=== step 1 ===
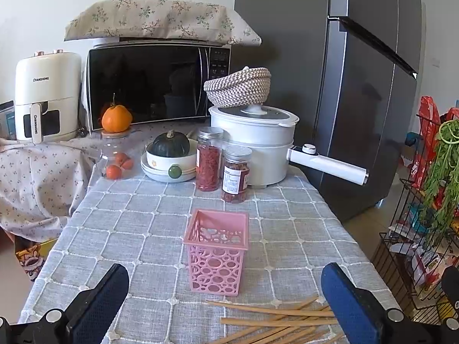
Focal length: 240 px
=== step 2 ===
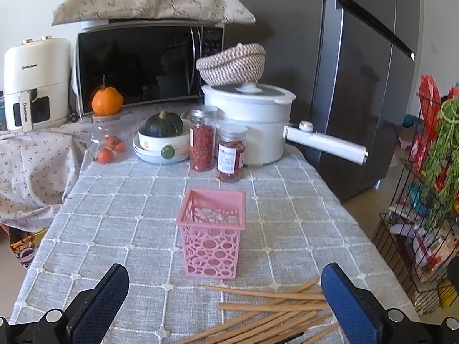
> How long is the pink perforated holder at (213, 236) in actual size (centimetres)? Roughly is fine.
12 cm
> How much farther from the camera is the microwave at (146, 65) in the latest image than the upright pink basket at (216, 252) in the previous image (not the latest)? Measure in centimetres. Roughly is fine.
29 cm
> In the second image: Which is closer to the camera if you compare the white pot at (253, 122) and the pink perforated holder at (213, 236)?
The pink perforated holder
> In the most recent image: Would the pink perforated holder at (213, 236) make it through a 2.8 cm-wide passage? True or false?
False
